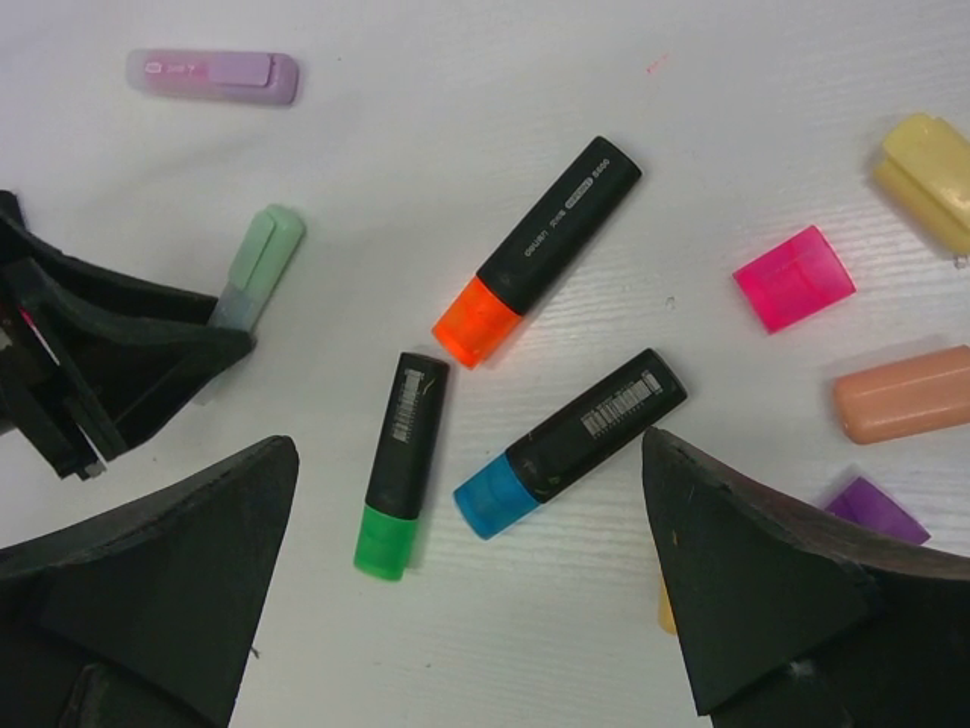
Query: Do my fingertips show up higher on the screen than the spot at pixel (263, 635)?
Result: yes
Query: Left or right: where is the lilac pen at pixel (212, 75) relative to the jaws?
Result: left
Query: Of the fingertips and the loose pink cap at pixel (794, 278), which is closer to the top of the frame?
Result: the loose pink cap at pixel (794, 278)
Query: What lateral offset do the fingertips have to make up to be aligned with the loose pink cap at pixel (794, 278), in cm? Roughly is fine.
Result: 11 cm right
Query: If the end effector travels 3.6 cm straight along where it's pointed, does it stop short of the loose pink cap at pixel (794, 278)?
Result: yes
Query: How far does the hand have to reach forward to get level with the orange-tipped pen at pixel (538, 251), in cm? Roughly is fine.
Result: about 11 cm
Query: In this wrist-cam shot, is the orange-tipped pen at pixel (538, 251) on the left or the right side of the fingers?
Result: right
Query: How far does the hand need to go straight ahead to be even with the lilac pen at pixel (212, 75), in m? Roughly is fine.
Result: about 0.23 m
